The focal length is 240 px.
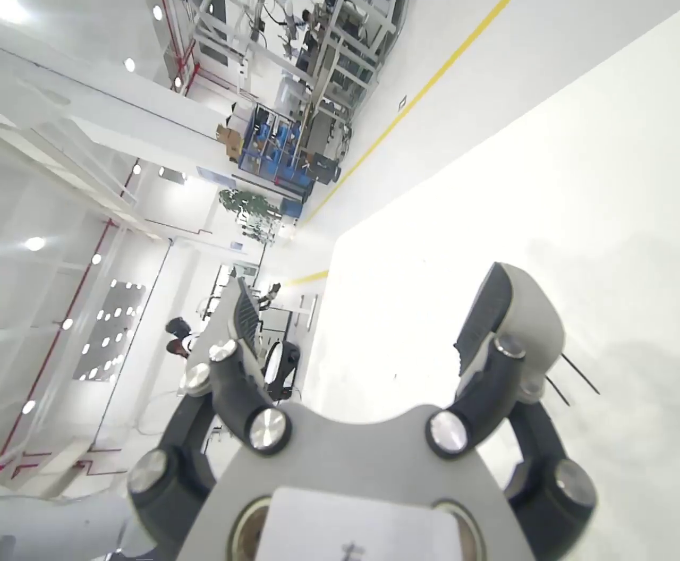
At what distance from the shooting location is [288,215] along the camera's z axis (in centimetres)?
554.1

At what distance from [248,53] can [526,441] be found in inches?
203.21

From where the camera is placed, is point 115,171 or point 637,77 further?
point 115,171

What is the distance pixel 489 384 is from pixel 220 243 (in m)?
7.459

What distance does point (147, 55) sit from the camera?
466.6cm

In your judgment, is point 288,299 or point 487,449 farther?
point 288,299

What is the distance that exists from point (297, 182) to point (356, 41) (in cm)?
252.3

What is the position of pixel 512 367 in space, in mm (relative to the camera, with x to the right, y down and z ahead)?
(45, 31, 70)

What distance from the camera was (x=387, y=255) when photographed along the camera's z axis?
556 millimetres

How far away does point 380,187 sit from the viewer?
231.5cm

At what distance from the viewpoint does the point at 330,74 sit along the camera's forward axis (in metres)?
3.177

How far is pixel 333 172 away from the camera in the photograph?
385.3 cm

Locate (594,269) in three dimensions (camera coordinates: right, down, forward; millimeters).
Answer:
(214, 6, 216)

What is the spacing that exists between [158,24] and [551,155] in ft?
24.965

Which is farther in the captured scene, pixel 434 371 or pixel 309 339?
pixel 309 339

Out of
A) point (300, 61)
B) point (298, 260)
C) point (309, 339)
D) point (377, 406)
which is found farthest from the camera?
point (298, 260)

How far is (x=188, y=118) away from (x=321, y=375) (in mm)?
5409

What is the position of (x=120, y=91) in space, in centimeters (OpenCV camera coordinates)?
(-386.7, -274.7, 380.2)

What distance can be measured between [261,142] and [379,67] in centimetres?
244.1

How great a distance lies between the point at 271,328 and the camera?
3.885 metres

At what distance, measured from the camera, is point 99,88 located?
12.095ft

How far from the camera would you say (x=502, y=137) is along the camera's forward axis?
0.356 metres

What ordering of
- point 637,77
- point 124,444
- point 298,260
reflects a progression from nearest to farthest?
1. point 637,77
2. point 298,260
3. point 124,444
